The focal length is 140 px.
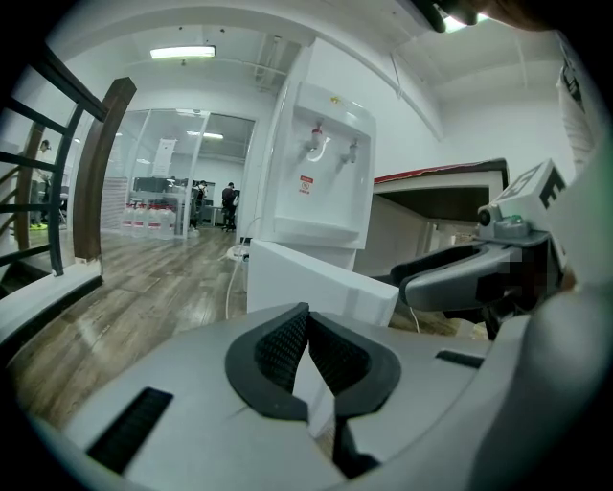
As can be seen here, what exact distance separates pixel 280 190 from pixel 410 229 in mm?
1411

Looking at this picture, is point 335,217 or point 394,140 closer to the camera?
point 335,217

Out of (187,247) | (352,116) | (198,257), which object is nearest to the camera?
(352,116)

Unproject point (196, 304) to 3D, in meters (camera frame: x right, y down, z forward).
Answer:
(-0.539, 0.300, 0.572)

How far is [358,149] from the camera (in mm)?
368

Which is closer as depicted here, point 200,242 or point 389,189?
point 389,189

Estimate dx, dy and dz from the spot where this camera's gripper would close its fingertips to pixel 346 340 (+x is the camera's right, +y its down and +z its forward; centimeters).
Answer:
(1.2, -0.2, -4.4)

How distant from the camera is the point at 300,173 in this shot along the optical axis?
337 mm

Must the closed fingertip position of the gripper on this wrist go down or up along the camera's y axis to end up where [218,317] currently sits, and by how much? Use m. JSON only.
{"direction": "down", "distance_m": 0.274}

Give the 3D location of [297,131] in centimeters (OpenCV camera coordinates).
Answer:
(-2.4, -27.6, 30.5)

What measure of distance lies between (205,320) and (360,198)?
2.441ft

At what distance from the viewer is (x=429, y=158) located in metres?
1.33

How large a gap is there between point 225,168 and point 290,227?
4.58 metres

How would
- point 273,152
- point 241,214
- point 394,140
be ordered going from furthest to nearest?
point 241,214, point 394,140, point 273,152

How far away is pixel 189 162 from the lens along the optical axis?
184.7cm

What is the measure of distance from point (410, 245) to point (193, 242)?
111.01 inches

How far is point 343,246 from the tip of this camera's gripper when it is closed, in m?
0.29

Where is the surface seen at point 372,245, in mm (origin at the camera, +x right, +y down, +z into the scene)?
(493, 22, 1040)

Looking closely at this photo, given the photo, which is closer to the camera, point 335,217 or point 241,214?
point 335,217

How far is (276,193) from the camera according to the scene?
0.30 meters

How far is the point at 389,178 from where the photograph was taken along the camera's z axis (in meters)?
0.61

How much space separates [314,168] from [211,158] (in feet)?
15.23

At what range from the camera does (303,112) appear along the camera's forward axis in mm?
284

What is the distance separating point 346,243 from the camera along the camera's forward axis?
0.38 m

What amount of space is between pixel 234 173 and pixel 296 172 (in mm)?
4435

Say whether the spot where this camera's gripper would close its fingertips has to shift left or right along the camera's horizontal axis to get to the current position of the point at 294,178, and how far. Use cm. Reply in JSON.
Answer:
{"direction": "left", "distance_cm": 3.9}

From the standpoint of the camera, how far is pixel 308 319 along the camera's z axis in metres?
0.10
